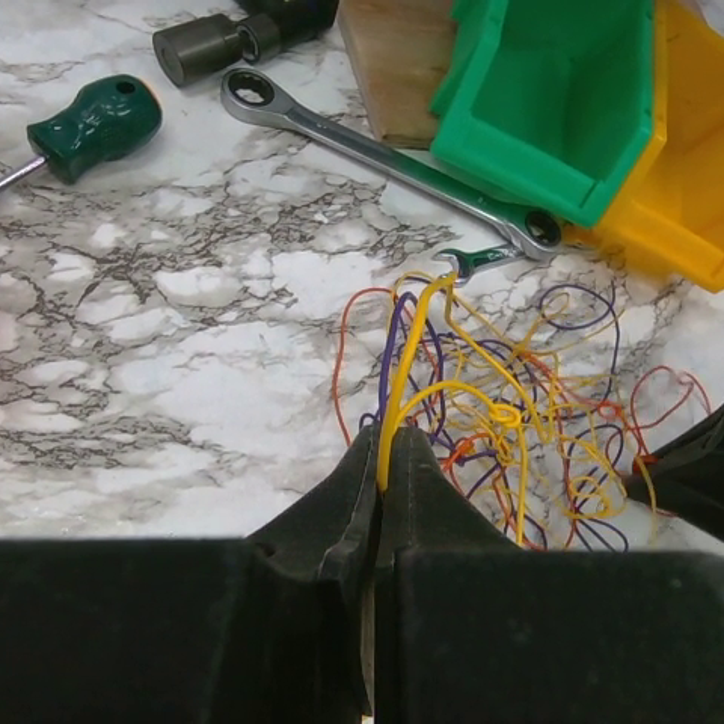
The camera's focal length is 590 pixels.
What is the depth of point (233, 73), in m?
0.336
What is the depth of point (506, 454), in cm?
33.2
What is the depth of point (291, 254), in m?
0.323
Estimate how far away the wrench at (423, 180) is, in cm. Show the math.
Real size: about 22.8 cm
Opposite edges: (222, 83), (560, 247)
Apparent size = sqrt((560 - 222)^2 + (247 - 83)^2) = 376 px
Depth = focal length * real size / apparent size = 590 * 22.8 / 376 = 35.8 cm
